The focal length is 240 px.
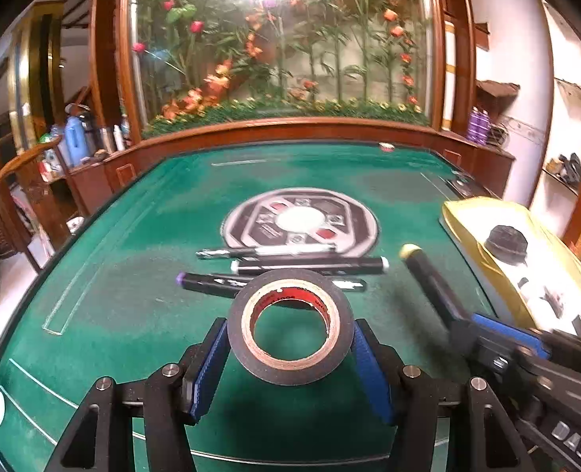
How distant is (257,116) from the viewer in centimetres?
122.3

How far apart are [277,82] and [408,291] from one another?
1.309 m

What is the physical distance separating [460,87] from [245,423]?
182.0 centimetres

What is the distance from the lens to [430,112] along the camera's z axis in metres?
1.150

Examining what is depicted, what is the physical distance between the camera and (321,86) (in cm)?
115.8

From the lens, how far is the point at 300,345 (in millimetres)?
165

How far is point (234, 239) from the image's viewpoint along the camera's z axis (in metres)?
0.280

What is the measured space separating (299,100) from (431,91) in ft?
2.612

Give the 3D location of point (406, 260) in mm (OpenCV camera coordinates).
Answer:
(77, 15, 148)

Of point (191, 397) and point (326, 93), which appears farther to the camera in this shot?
point (326, 93)

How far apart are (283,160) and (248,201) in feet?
0.672

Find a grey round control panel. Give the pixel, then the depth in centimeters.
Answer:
[299,222], 30.2 centimeters

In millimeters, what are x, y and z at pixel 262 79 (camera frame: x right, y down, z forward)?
(-149, -861, 1124)

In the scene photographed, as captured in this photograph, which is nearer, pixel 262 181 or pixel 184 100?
pixel 262 181

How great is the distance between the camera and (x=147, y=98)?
1.122m

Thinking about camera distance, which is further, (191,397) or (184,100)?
(184,100)

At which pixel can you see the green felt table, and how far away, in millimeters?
(135, 286), 218 millimeters

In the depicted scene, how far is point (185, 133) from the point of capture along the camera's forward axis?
3.846 feet

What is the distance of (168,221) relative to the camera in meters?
0.326
